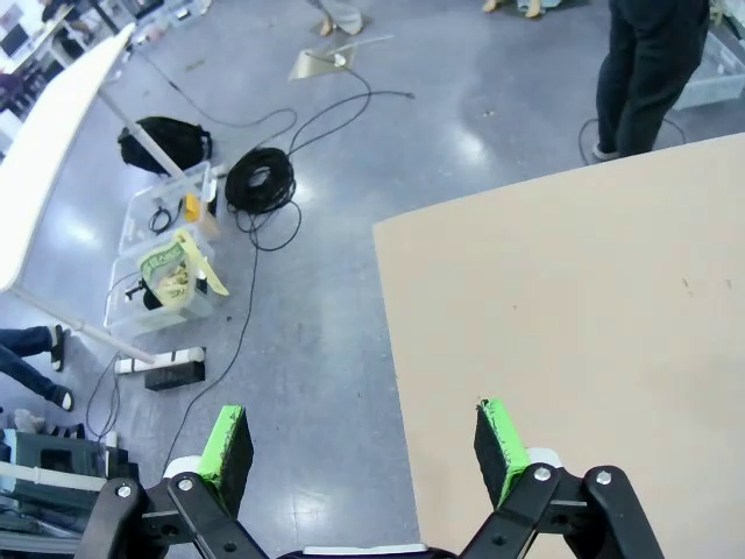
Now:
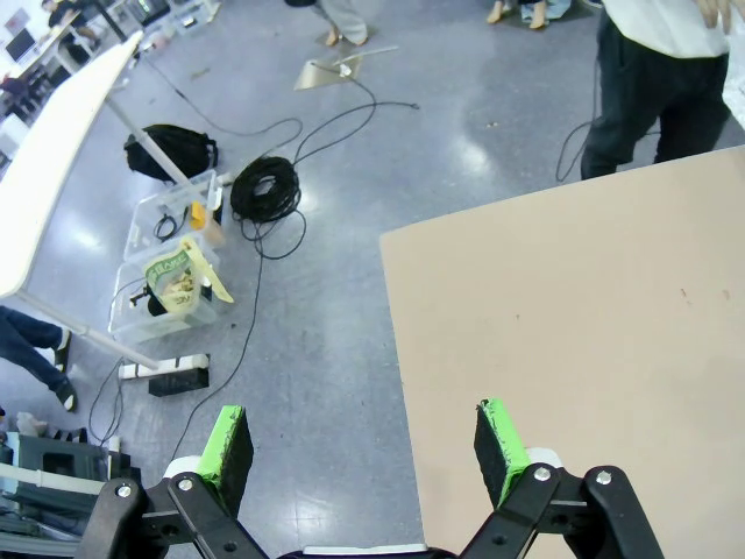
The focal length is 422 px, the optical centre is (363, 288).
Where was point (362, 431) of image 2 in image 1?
[359, 423]
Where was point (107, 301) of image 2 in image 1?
[103, 295]
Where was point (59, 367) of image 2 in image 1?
[56, 365]
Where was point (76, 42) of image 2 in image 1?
[70, 36]
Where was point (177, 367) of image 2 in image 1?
[173, 361]
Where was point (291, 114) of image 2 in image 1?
[285, 105]
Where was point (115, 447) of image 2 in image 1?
[113, 443]
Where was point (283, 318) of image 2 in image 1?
[279, 310]
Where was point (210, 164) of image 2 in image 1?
[204, 156]
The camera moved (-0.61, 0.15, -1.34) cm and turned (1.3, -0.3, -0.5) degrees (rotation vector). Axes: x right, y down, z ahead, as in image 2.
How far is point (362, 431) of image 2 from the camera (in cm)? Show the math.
Same point in image 1: (359, 423)
Lens distortion: small
Without the rotation = (359, 423) rotated by (-1.3, 0.3, 0.5) degrees = (360, 434)
Parallax in y = 434 - 431 = 3 px, too small to triangulate
Estimated depth ≈ 130.2 cm
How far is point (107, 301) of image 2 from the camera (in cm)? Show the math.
Same point in image 1: (103, 295)
Lens distortion: too large to triangulate
Estimated depth ≈ 198.5 cm
